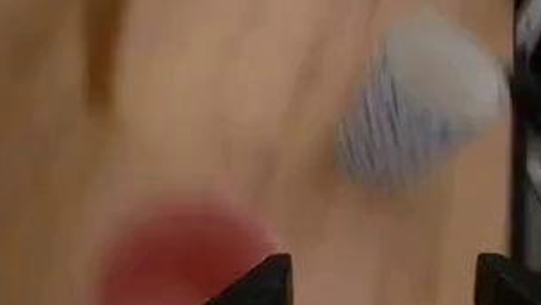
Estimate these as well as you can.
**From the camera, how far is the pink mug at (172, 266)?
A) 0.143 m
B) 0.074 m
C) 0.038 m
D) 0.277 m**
D

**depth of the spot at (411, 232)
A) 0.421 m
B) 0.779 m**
A

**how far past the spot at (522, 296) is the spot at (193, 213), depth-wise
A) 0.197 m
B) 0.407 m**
A

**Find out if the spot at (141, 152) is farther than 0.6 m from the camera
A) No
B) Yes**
A

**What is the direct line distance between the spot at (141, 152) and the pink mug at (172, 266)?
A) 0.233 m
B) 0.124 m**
B

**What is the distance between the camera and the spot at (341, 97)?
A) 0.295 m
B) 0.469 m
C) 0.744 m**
B

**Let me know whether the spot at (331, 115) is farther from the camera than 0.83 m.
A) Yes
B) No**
B

